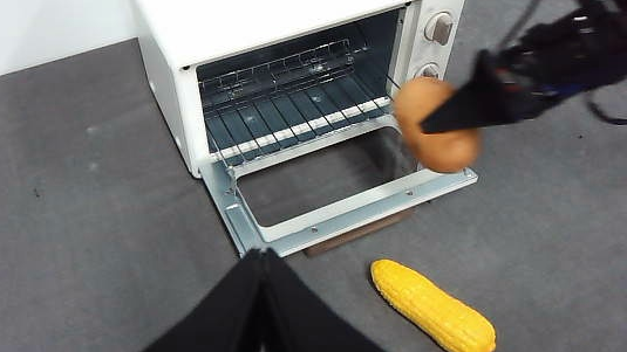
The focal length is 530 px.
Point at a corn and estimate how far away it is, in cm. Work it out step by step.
Position in the image: (451, 322)
Edges: (418, 325), (443, 292)
Apparent size = √((443 - 418)² + (325 - 292)²) = 41 px
True size ≈ 4.0 cm
Distance from the camera = focal length × true size / apparent size = 530 × 4.0 / 41 = 51.7 cm
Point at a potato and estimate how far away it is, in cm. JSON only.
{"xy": [445, 152], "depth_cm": 48.6}
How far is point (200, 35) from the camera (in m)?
0.55
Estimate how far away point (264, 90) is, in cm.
74.6
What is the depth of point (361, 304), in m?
0.56
